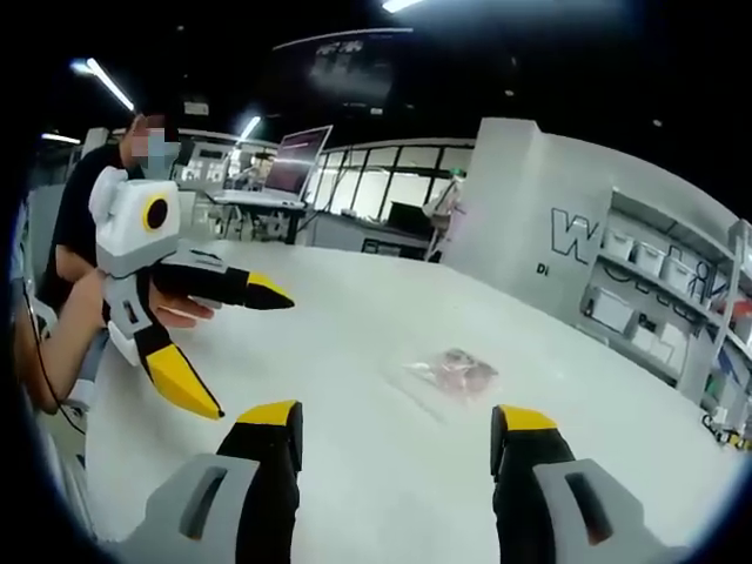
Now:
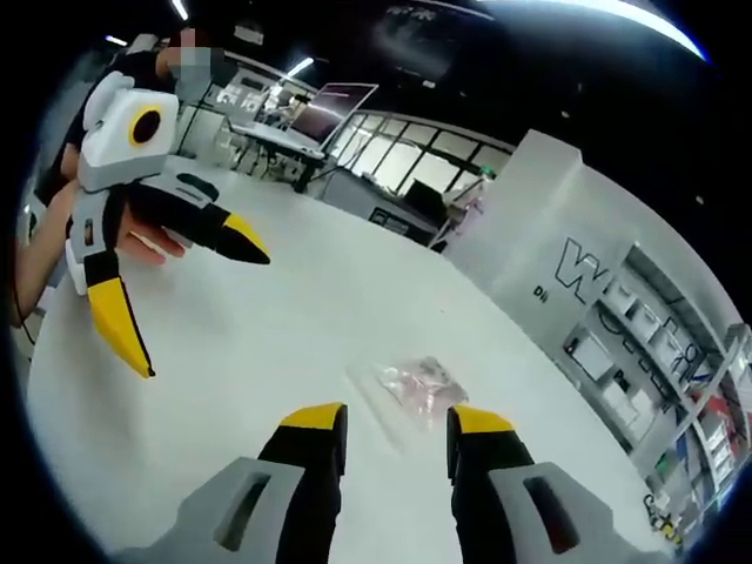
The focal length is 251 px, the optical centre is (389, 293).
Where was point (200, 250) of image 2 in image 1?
[229, 309]
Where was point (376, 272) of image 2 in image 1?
[383, 293]
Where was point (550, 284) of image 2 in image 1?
[550, 258]
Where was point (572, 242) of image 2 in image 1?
[557, 211]
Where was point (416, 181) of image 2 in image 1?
[394, 203]
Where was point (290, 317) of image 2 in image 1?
[322, 345]
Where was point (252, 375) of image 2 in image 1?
[304, 396]
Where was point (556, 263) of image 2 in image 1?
[549, 236]
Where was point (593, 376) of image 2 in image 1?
[619, 329]
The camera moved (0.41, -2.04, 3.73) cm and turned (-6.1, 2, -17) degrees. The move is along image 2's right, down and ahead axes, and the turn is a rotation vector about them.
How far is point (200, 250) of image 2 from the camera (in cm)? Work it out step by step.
Match in image 1: (229, 309)
Lens distortion: too large to triangulate
Estimated depth ≈ 22.5 cm
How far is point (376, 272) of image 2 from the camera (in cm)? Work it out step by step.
Match in image 1: (383, 293)
Lens distortion: small
Corrected for the turn = (383, 293) rotated by (6.1, -2, 17) degrees = (379, 263)
Shift in y = 263 - 272 = -9 px, too small to triangulate
Estimated depth ≈ 49.7 cm
